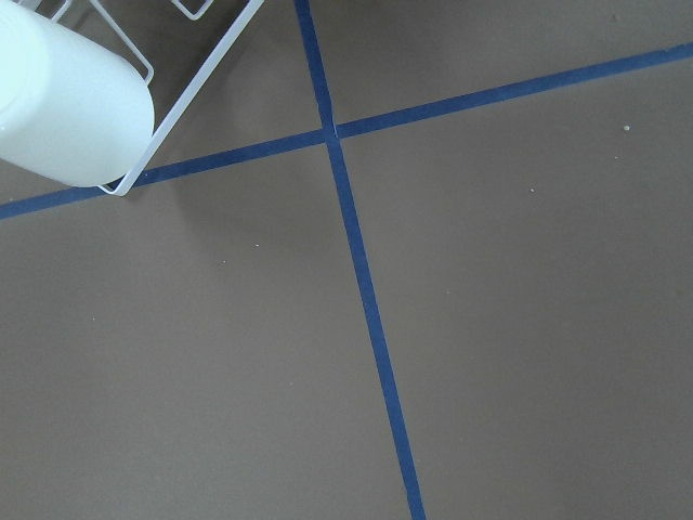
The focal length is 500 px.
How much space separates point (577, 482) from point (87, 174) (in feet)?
1.204

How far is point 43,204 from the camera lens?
356 millimetres

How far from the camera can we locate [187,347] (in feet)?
1.169

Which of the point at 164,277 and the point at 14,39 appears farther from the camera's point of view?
the point at 164,277

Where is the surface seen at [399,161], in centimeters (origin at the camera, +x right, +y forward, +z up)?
(3.6, 34.9, 7.0)

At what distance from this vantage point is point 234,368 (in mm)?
356

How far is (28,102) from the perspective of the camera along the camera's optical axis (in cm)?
19.3

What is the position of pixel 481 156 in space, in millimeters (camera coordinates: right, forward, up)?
(93, 348, 73)

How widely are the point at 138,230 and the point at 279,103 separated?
0.438 feet

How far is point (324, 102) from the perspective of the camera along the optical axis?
34.9 cm

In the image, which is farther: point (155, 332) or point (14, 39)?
point (155, 332)

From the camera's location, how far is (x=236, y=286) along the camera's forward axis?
354mm

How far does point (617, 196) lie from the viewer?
34.6 cm

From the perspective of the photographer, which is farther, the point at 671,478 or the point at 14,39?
the point at 671,478

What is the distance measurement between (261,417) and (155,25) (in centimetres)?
28.4

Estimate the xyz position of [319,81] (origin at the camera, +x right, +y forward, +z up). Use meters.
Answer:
(-0.019, 0.349, 0.125)

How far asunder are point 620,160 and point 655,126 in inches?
1.31

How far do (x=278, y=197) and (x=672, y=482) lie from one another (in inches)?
13.43

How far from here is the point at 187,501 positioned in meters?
0.360

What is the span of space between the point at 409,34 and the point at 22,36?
0.784 feet

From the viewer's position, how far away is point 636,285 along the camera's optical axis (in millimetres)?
348
